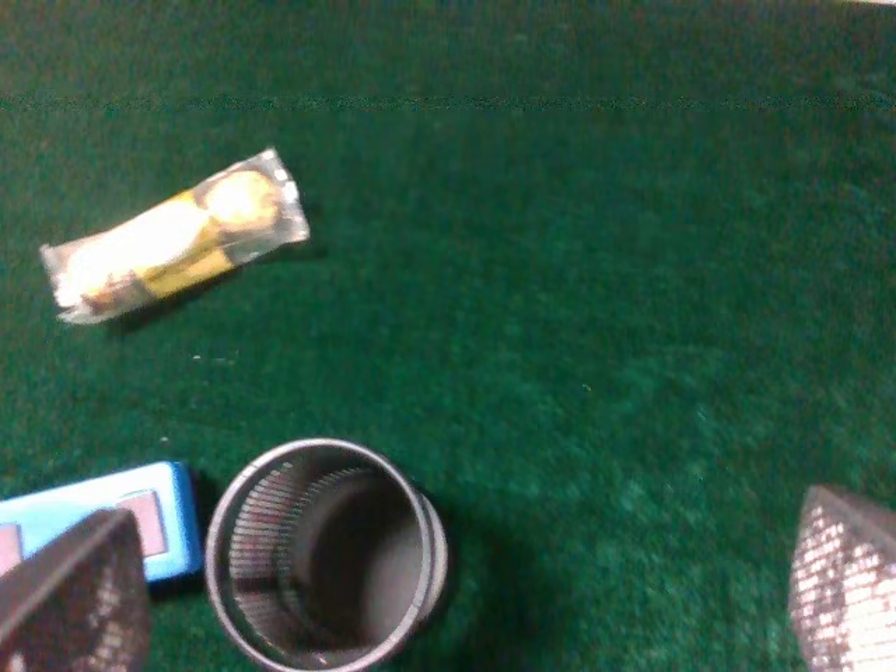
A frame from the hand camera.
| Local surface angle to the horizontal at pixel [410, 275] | 0 deg |
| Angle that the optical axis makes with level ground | 72 deg |
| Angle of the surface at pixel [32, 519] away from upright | 87 deg |
